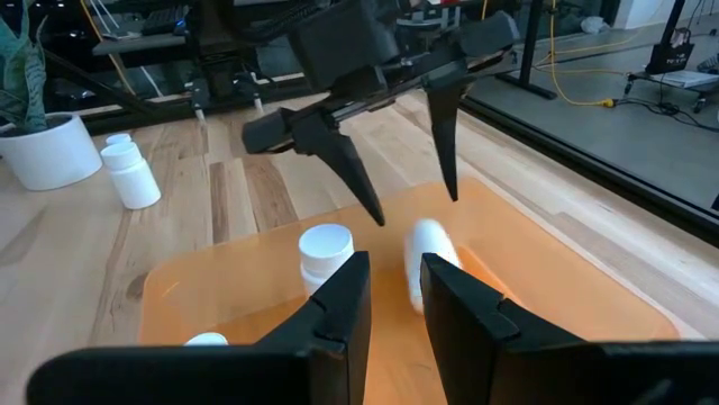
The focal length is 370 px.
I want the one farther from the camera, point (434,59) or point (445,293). point (434,59)
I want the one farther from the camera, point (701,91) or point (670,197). point (701,91)
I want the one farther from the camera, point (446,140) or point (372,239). point (372,239)
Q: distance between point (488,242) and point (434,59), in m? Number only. 0.159
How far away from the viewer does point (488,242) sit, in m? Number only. 0.308
